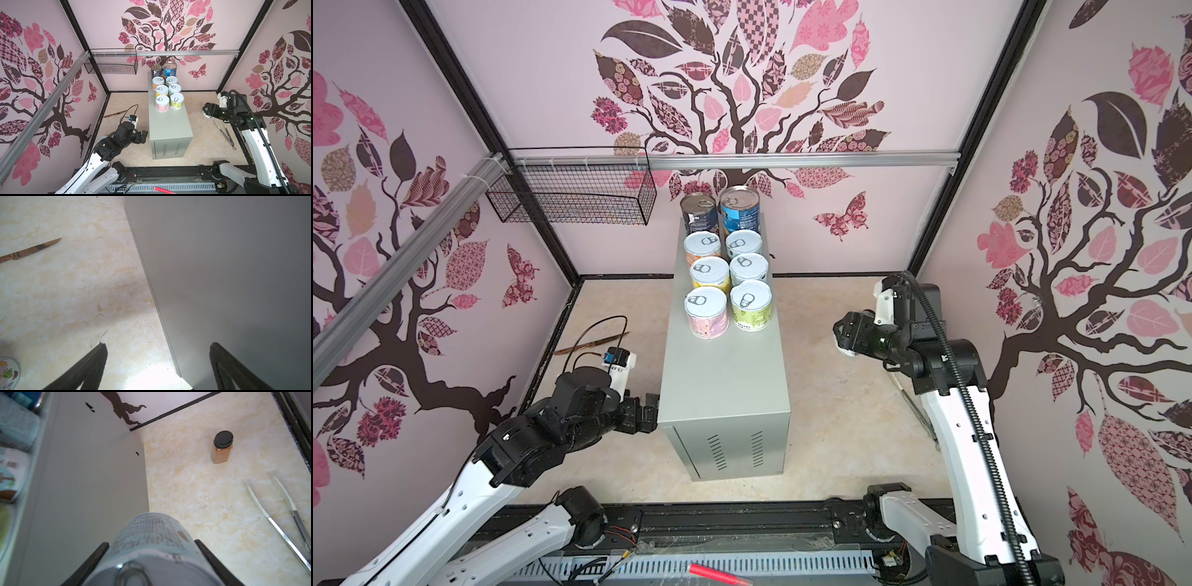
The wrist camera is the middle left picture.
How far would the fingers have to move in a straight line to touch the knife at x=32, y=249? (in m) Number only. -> 0.429
